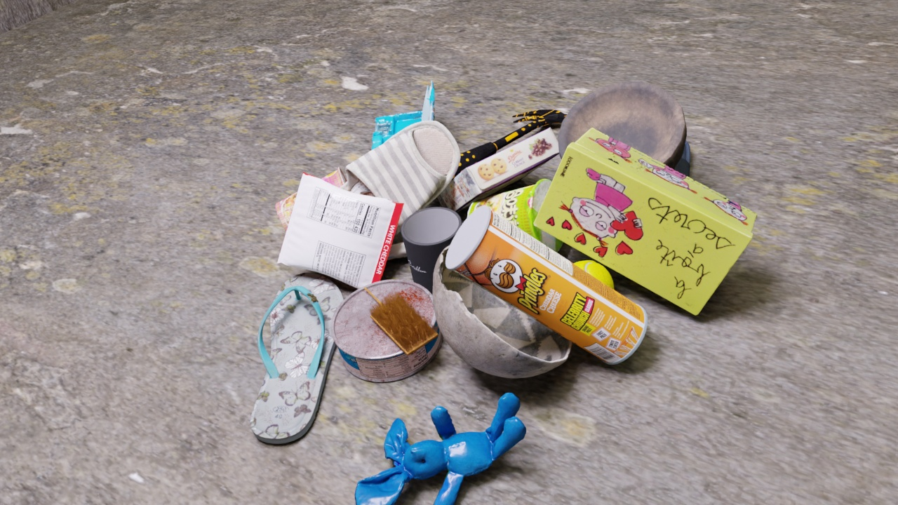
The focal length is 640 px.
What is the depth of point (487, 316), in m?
0.679
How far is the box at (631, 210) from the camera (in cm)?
75.3
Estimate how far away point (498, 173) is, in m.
0.908
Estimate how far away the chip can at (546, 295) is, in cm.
68.3
